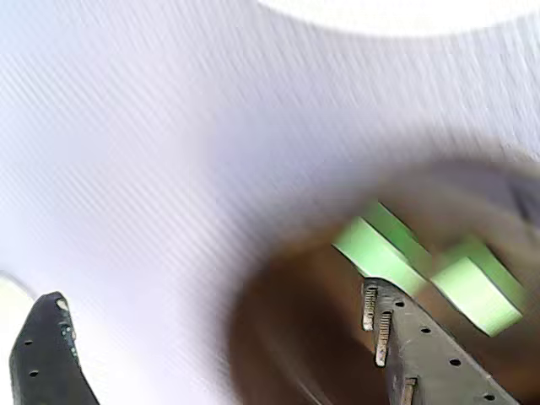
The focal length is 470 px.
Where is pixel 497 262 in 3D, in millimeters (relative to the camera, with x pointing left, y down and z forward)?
(-109, 35, 238)

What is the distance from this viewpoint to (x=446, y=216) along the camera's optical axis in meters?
0.24

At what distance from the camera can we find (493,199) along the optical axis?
0.734ft

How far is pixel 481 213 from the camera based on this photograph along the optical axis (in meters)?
0.23

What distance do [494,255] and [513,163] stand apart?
0.06 m

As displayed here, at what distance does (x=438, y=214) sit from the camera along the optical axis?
242mm

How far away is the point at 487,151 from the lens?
212 millimetres

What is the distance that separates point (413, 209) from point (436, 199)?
0.01 metres

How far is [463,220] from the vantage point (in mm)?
237

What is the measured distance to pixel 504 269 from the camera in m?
0.24

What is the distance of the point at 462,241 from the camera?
0.795 ft

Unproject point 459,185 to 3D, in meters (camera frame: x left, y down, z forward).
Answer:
(-0.081, -0.007, 0.229)

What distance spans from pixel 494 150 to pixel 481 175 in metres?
0.02

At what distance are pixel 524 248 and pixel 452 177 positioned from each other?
5.9 centimetres

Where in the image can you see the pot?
[287, 338]
